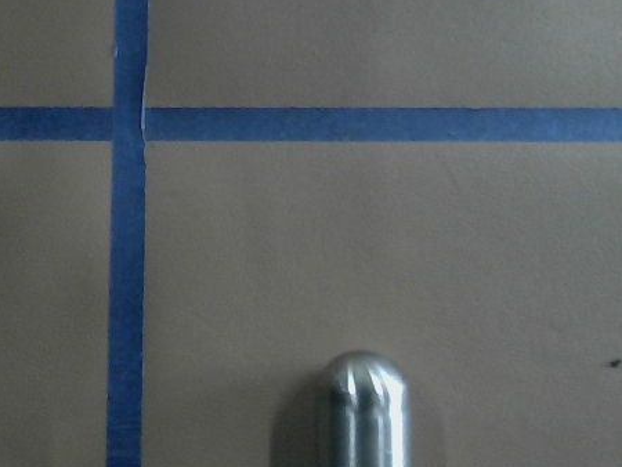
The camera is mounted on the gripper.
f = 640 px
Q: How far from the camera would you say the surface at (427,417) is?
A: roughly 181 mm
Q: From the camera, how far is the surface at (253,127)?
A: roughly 183 mm
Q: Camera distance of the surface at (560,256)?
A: roughly 184 mm
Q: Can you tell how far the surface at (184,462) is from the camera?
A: roughly 179 mm
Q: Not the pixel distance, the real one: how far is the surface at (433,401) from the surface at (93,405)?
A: roughly 94 mm
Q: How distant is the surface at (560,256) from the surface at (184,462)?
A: roughly 119 mm
